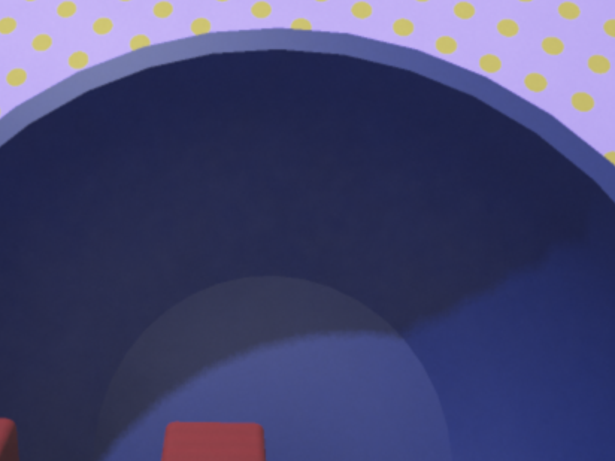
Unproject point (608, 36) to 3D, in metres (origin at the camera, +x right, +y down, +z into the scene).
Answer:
(0.052, -0.034, 0.125)

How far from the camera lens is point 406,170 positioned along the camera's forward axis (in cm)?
9.4

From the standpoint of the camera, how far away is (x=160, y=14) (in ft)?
0.41

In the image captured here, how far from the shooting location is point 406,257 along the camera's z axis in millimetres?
100

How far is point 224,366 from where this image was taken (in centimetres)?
10.1

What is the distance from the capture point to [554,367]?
91 millimetres

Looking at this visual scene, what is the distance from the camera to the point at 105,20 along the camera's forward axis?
12.3 centimetres

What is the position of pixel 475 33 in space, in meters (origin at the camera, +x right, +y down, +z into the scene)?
(0.030, -0.035, 0.124)

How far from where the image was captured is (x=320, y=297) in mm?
105

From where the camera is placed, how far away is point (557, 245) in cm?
8.6
